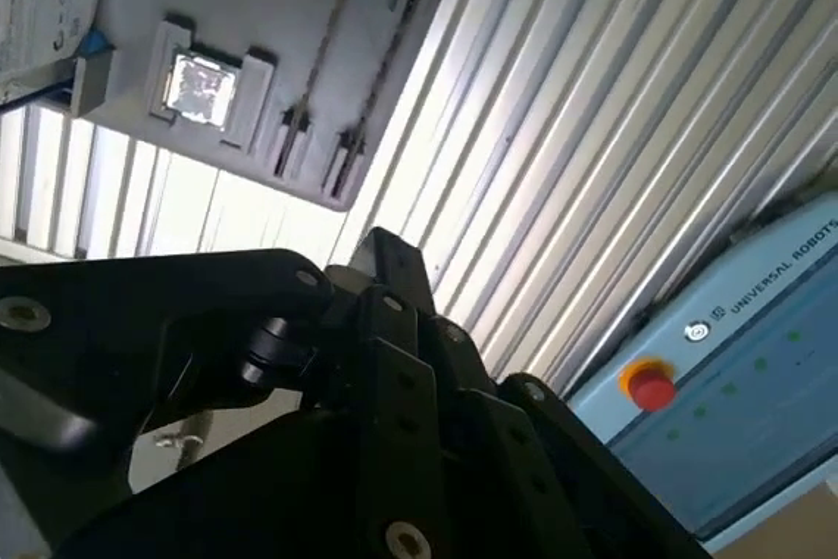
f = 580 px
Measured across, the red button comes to 0.03 meters.
